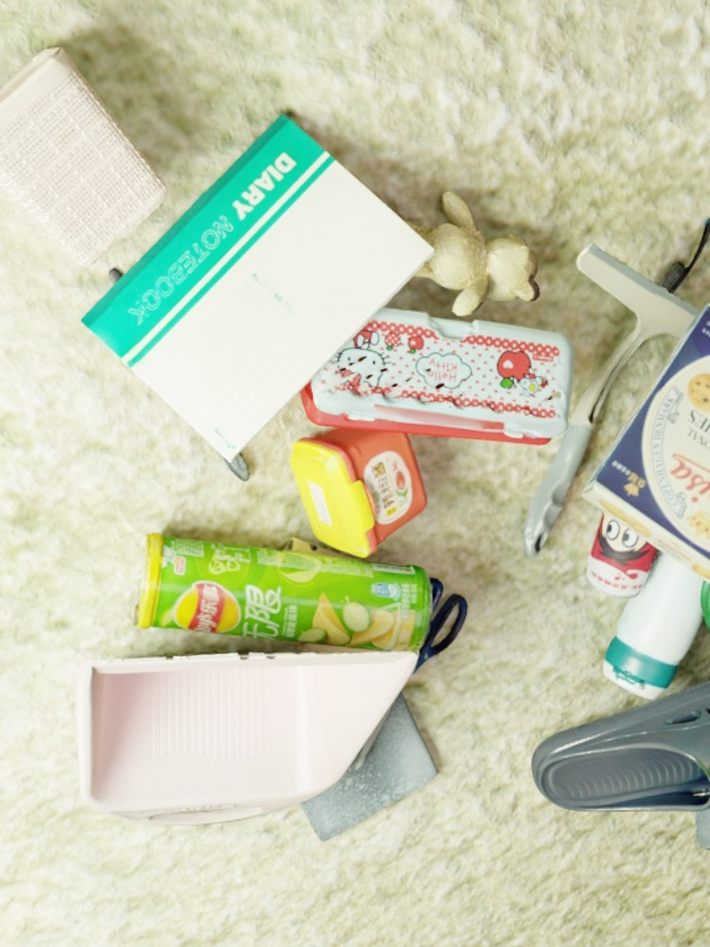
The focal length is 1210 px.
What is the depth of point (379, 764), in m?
1.015
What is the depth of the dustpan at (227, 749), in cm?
87.1
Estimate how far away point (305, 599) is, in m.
0.872
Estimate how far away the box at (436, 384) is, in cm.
89.2
